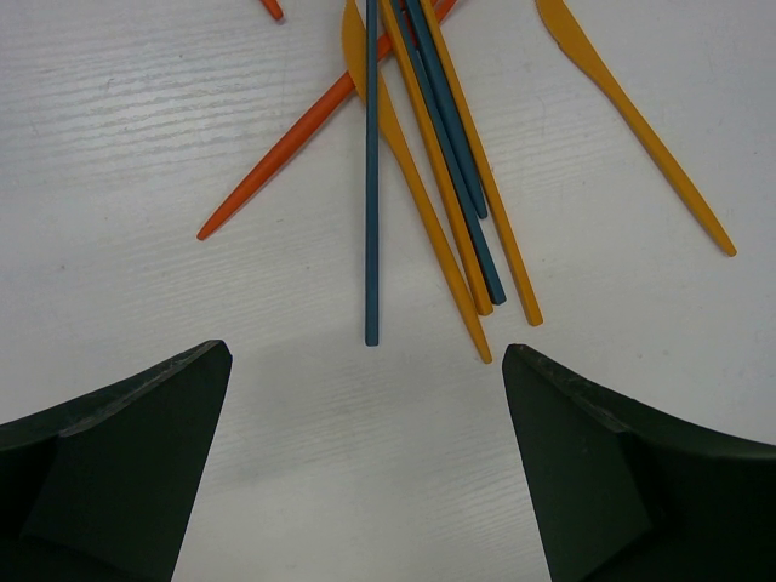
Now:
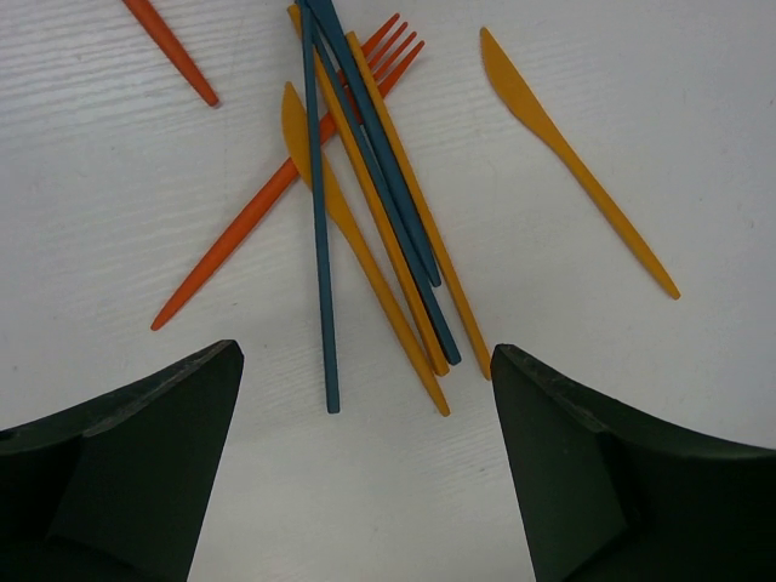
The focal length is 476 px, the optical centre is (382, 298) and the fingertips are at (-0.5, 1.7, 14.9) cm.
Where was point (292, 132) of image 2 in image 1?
[351, 46]
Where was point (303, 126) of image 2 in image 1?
[362, 42]
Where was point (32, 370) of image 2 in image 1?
[78, 271]
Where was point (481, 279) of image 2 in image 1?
[529, 215]
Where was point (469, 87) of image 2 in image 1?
[522, 21]
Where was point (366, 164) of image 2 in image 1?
[420, 86]
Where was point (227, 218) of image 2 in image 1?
[281, 130]
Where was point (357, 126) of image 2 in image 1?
[413, 49]
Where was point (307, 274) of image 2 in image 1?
[355, 194]
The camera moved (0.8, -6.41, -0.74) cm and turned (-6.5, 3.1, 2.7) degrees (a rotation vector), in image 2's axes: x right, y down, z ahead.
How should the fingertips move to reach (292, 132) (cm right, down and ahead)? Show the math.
Same point in image 1: (351, 46)
Lens distortion: small
Without the rotation = (351, 46) rotated by (6.5, -3.1, -2.7) degrees = (308, -27)
Shift in y = -27 − 132 = -159 px
Pixels from centre = -27 − 298 = -325 px
Depth = (focal length × move down − pixels from centre × move ahead) ÷ shift = (476 × (-6.41) − (-325) × (-0.74)) ÷ (-159) = (-3051.16 − 240.5) ÷ (-159) = -3291.66 ÷ (-159) = 20.7 cm
Right of the camera = (x − centre x) × depth ÷ focal length = (292 − 382) × 20.7 ÷ 476 = -3.9 cm
Down from the camera = (y − centre y) × depth ÷ focal length = (132 − 298) × 20.7 ÷ 476 = -7.2 cm
Offset = (right, down, depth) − fingertips = (-3.9, -7.2, 20.7) − (-0.5, 1.7, 14.9) = (-3.4, -8.9, 5.8) cm
Is that point where the fingertips would close? no
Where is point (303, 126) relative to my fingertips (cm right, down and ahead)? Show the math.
Same point in image 1: (362, 42)
Lens distortion: small
Without the rotation = (362, 42) rotated by (6.5, -3.1, -2.7) degrees = (319, -32)
Shift in y = -32 − 126 = -158 px
Pixels from centre = -32 − 298 = -330 px
Depth = (focal length × move down − pixels from centre × move ahead) ÷ shift = (476 × (-6.41) − (-330) × (-0.74)) ÷ (-158) = (-3051.16 − 244.2) ÷ (-158) = -3295.36 ÷ (-158) = 20.9 cm
Right of the camera = (x − centre x) × depth ÷ focal length = (303 − 382) × 20.9 ÷ 476 = -3.5 cm
Down from the camera = (y − centre y) × depth ÷ focal length = (126 − 298) × 20.9 ÷ 476 = -7.6 cm
Offset = (right, down, depth) − fingertips = (-3.5, -7.6, 20.9) − (-0.5, 1.7, 14.9) = (-3.0, -9.3, 6.0) cm
Is that point where the fingertips would close? no
